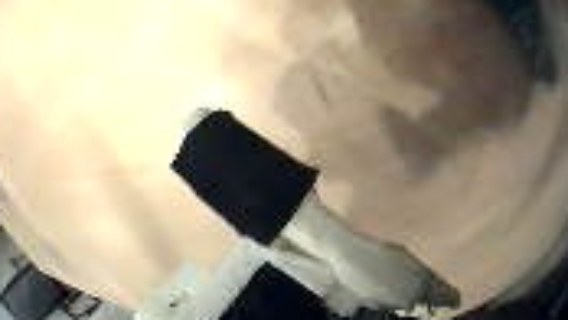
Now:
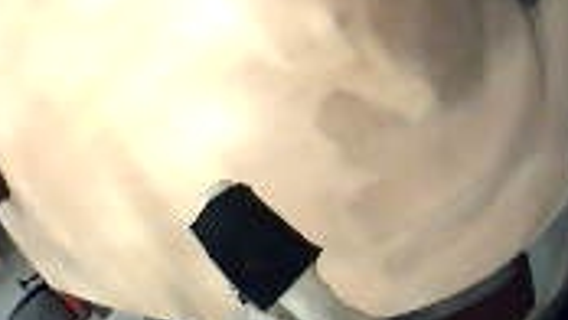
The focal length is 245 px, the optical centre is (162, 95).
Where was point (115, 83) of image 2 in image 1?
[105, 36]
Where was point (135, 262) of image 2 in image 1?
[127, 262]
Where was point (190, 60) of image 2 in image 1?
out of view
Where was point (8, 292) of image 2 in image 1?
out of view
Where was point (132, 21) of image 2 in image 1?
out of view
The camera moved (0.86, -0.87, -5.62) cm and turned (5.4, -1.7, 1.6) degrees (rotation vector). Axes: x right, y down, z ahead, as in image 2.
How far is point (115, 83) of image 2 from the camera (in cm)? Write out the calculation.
In image 1: (105, 36)
Lens distortion: small
Without the rotation = (105, 36) rotated by (-5.4, 1.7, -1.6) degrees = (112, 62)
Shift in y = 62 - 83 = -21 px
Pixels from centre = 62 - 95 = -33 px
Depth = (focal length * move down - pixels from centre * move ahead) / shift = (245 * (-0.87) - (-33) * (-5.62)) / (-21) = (-213.15 - 185.46) / (-21) = -398.61 / (-21) = 19.0 cm
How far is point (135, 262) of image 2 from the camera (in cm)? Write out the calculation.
In image 1: (127, 262)
Lens distortion: too large to triangulate
Depth ≈ 26.3 cm
